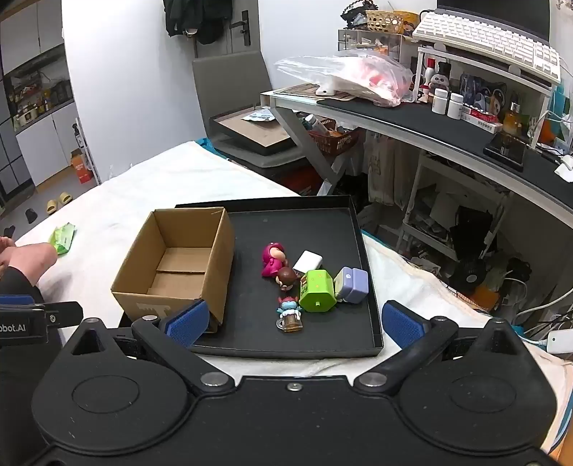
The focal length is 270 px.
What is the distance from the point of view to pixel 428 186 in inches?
34.41

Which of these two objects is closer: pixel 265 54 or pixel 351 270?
pixel 351 270

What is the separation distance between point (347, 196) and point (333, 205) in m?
0.039

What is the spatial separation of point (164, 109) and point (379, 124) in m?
1.765

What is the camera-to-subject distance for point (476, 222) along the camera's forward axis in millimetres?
708

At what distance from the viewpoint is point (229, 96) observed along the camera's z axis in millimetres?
1111

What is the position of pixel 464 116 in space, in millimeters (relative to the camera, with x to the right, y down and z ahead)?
(402, -268, 474)

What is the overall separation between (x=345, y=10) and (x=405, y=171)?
586mm

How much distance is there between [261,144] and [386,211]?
600 millimetres

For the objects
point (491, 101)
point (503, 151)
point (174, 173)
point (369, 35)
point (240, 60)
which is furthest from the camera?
point (240, 60)

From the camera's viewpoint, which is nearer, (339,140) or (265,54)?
(339,140)

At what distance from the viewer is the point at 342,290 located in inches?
15.99

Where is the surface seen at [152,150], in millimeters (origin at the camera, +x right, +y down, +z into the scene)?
(-997, -612, 1752)

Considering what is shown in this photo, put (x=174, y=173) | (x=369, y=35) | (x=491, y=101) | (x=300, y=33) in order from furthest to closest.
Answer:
(x=300, y=33), (x=174, y=173), (x=369, y=35), (x=491, y=101)

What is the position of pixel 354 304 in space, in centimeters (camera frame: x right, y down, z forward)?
(11.2, 11.9, 42.7)

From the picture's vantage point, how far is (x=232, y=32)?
123.6 centimetres

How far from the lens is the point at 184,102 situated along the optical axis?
1.750m

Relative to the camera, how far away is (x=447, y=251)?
0.755 meters

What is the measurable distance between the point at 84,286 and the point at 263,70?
3.998ft

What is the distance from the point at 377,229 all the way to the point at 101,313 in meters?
1.088

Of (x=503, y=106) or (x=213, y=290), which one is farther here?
(x=503, y=106)

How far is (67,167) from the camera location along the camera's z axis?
2.205 m

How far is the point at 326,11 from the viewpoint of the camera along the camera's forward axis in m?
0.796
